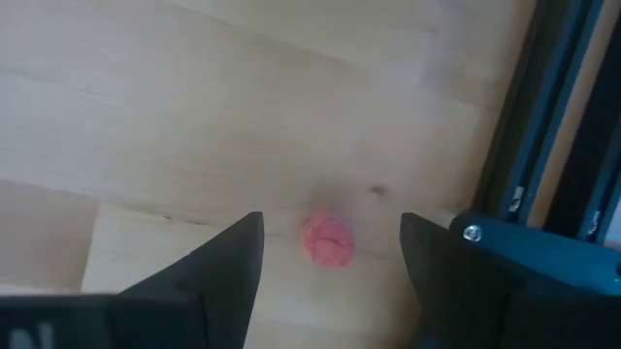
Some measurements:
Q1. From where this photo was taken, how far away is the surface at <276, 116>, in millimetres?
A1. 142 mm.

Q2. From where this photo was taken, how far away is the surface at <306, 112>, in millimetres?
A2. 143 mm.

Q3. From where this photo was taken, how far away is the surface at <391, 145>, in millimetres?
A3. 149 mm.

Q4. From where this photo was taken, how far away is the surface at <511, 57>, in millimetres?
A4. 152 mm.

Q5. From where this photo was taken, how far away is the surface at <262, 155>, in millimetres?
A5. 143 mm.

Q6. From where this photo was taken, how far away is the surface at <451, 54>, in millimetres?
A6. 148 mm.

